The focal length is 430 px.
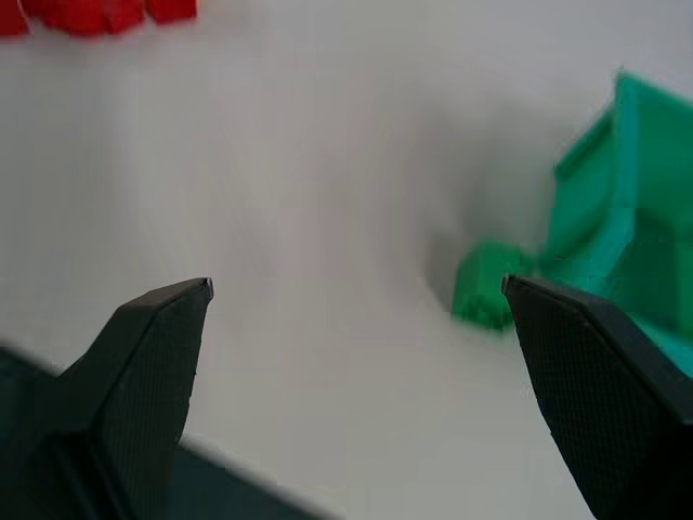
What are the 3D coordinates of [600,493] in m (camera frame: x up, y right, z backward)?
(-0.038, 0.042, -0.068)

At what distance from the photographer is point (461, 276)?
248 millimetres

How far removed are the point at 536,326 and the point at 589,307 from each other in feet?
0.052

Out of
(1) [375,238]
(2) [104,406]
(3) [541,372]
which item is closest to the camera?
(2) [104,406]

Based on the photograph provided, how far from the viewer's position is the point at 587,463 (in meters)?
0.071

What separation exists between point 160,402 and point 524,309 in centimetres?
7.6

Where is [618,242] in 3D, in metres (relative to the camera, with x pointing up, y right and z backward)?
(0.008, 0.123, -0.187)

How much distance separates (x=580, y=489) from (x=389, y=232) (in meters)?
0.193

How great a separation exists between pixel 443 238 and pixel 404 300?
5.1 centimetres

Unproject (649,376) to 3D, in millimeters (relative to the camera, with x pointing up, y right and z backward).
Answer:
(-17, 44, -61)

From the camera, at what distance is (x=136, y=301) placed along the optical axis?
0.079 m

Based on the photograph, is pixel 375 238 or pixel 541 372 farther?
pixel 375 238

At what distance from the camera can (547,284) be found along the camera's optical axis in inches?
3.54

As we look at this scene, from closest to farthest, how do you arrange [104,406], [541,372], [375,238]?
[104,406] < [541,372] < [375,238]

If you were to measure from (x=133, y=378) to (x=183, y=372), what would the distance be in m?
0.022

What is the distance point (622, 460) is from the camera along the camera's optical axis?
0.064 metres

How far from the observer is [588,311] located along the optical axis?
73 mm

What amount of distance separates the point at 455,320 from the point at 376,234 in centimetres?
6.7

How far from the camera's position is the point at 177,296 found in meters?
0.084

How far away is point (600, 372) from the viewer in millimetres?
68

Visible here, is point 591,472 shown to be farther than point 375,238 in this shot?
No

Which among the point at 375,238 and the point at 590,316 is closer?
the point at 590,316

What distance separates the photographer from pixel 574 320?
0.074 m
